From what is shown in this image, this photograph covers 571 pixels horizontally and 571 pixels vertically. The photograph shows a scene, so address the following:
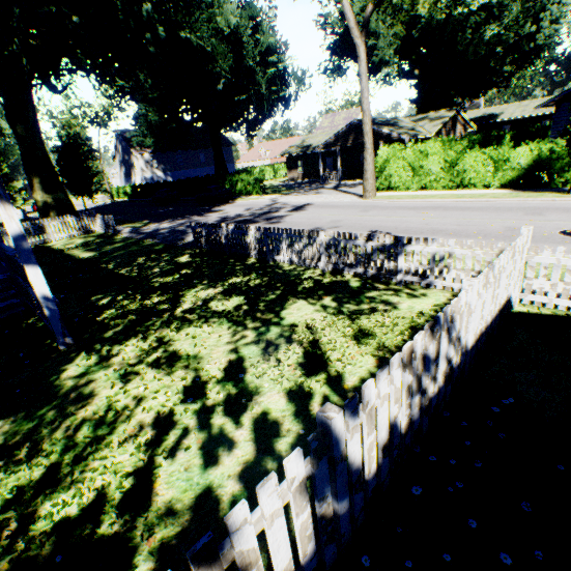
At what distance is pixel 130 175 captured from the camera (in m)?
62.2

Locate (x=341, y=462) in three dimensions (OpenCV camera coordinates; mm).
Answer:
(458, 1450, 2654)

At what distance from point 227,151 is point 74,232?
5163cm

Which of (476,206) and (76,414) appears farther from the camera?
(476,206)

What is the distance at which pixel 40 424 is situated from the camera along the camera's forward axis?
207 inches

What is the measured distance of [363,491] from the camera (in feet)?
10.4

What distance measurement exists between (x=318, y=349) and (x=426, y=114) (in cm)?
3994

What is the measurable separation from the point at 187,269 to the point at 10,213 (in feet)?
19.9

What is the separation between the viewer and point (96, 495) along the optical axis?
3.84m

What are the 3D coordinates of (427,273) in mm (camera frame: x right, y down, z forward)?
(3849, -323, 9034)

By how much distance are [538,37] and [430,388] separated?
51.1 metres

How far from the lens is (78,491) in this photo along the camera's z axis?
3.91 meters

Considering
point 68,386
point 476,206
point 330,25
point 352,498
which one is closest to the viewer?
point 352,498

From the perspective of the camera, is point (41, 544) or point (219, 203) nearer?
point (41, 544)

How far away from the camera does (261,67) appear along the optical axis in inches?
1832

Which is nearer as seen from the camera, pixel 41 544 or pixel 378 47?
pixel 41 544

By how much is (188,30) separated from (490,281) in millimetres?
44787

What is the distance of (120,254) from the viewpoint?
54.8 ft

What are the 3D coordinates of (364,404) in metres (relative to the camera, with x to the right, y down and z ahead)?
(0.67, 1.02, 2.79)

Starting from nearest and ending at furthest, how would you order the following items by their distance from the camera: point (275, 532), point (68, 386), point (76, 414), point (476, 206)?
point (275, 532) < point (76, 414) < point (68, 386) < point (476, 206)

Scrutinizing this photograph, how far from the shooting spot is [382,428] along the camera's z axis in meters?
3.13

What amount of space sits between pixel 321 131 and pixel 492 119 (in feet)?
118

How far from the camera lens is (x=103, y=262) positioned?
15.5 m
